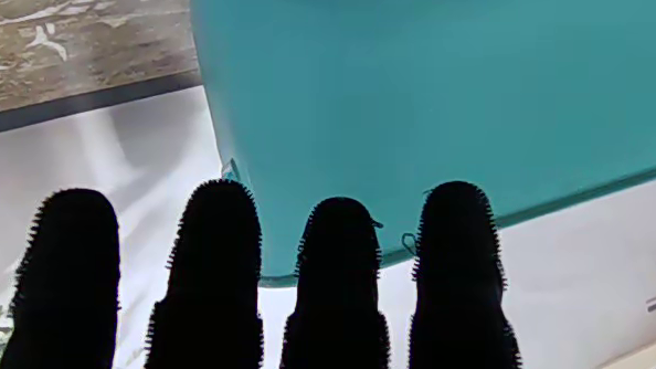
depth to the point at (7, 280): 20 inches.
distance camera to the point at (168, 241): 22 inches.
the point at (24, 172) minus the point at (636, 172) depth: 11 inches.
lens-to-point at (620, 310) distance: 27 inches.
